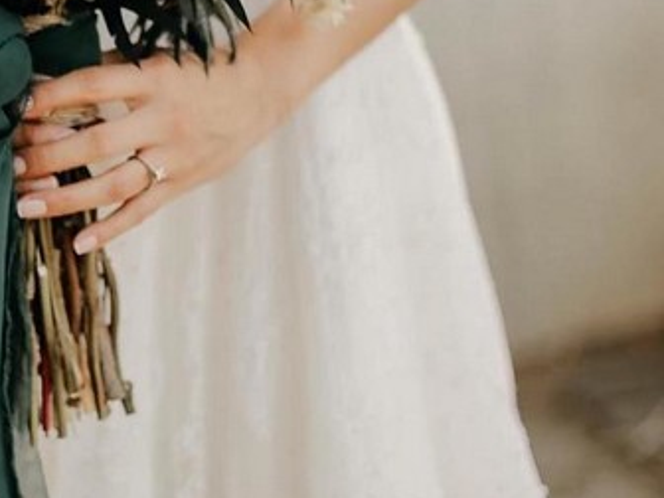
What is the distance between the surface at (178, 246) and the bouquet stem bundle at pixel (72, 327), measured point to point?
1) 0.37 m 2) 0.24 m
2
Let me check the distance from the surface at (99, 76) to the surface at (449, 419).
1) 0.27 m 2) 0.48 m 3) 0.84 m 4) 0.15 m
2
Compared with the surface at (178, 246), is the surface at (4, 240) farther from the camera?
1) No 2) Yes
1
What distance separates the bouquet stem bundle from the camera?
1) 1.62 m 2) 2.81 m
1
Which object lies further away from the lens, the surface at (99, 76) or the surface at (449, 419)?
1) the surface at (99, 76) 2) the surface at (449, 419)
2
